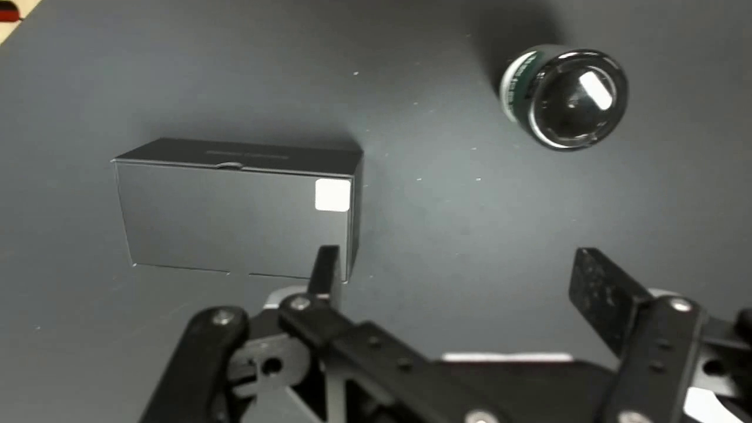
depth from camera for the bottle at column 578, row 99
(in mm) Around 254 millimetres.
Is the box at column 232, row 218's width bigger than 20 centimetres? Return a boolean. False
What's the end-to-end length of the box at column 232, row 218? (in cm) Around 20.4 centimetres.
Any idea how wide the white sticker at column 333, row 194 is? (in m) Around 0.029 metres.
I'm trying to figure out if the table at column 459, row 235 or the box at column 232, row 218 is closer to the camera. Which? The box.
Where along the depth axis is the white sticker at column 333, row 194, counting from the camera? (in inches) Around 13.8 inches.
